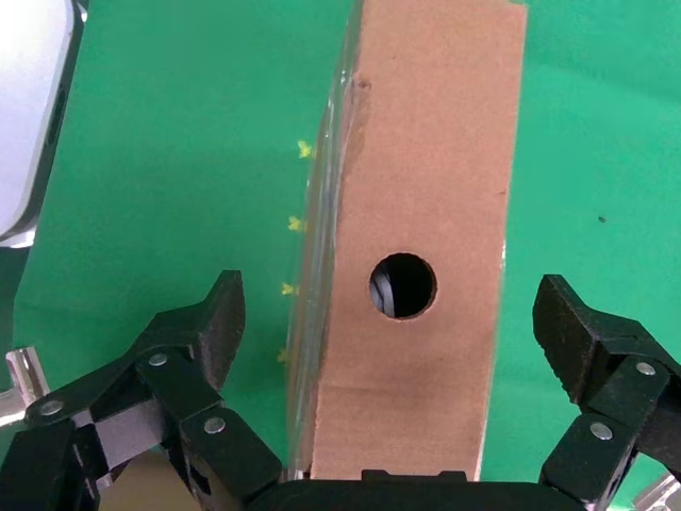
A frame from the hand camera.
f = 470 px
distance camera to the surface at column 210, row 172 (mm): 374
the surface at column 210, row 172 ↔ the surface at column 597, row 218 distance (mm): 324
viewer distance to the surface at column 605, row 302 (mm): 380
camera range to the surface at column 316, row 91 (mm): 377
